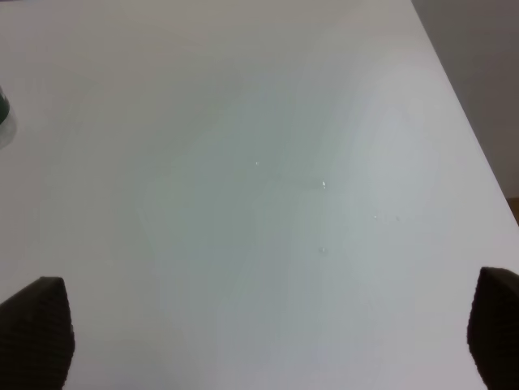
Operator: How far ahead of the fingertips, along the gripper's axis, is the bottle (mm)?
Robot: 345 mm
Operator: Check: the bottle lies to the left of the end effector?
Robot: yes
